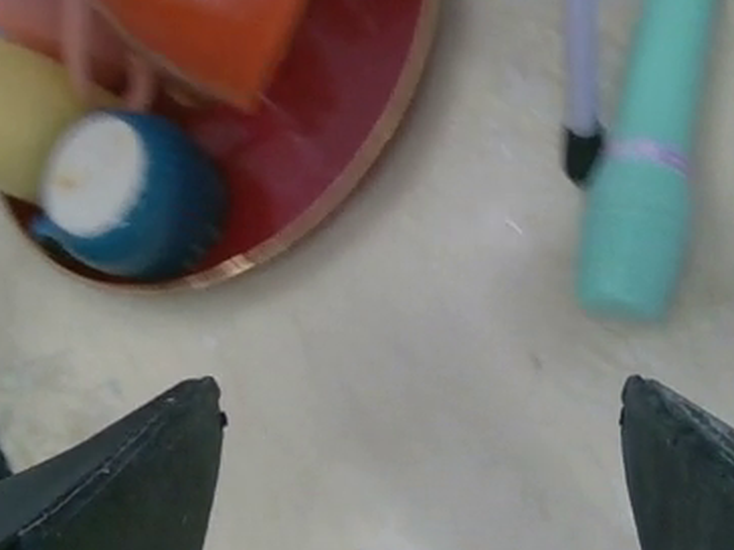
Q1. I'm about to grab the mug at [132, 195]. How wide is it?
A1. 0.090 meters

